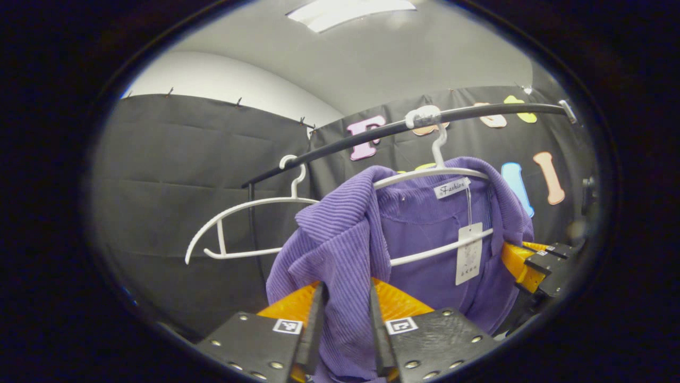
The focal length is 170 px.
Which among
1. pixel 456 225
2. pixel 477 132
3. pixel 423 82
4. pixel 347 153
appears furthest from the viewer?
pixel 423 82

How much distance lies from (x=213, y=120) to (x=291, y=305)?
133.5 cm

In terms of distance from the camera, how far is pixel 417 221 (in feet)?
0.574

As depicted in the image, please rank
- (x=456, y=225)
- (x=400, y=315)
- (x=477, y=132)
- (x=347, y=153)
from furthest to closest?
(x=347, y=153) > (x=477, y=132) > (x=456, y=225) > (x=400, y=315)

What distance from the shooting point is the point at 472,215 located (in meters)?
0.162

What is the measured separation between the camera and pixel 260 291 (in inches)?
30.69

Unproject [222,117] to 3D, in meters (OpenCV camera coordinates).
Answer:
(-0.862, -0.623, 0.901)

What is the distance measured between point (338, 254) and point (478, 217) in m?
0.187

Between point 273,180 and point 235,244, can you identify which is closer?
point 235,244

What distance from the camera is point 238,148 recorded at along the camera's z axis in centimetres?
96.9

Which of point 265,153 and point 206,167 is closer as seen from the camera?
point 206,167

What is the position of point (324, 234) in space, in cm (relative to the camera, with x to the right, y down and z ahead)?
(-1.0, 3.0, 10.5)

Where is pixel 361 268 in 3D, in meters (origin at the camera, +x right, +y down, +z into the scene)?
(0.013, 0.054, 0.098)

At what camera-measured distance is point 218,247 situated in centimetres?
71.9

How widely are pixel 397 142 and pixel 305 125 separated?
3.163 ft

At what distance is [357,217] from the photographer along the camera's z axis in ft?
0.359

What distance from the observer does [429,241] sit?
0.555 feet

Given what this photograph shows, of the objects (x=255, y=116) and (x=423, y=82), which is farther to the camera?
(x=423, y=82)

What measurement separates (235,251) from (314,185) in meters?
0.761

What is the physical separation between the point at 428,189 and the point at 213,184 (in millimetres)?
1048

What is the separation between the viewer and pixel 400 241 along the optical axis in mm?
174

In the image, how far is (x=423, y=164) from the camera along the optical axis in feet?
2.756

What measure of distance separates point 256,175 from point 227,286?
0.819 metres
